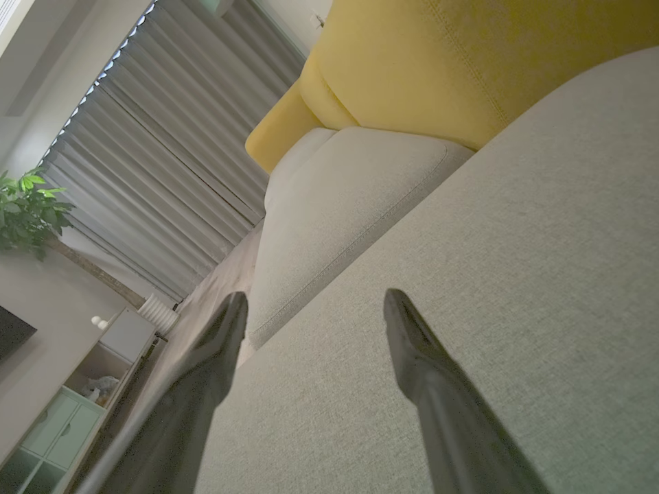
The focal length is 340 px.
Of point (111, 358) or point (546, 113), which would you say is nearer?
point (546, 113)

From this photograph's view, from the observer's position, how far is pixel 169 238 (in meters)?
3.693

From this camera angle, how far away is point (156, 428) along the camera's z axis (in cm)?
6.1

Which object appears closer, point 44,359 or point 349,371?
point 349,371

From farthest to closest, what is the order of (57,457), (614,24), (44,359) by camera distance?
(44,359), (57,457), (614,24)

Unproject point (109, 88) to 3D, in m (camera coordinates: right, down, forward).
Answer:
(-2.093, -1.508, 3.182)

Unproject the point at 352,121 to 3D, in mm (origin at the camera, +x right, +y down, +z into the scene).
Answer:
(100, -560, 1576)

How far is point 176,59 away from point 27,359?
2823 mm

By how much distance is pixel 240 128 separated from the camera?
344.4 cm

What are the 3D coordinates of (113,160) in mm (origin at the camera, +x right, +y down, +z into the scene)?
(-2201, -881, 3383)

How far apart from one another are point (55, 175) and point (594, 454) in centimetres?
443.0

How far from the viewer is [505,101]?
20.59 inches

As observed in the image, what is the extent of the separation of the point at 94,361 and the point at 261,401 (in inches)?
110.41

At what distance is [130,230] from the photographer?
11.870 ft

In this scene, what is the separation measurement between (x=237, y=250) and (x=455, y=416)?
3.616 meters

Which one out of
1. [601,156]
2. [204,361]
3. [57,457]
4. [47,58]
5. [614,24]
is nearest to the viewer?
[204,361]

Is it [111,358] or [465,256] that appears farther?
[111,358]

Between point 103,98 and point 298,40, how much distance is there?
196.2 cm

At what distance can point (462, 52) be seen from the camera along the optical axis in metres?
0.499

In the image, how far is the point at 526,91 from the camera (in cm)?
51.0

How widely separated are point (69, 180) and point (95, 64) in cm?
117.4

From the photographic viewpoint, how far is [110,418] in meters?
2.429

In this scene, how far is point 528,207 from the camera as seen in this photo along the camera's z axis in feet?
0.921
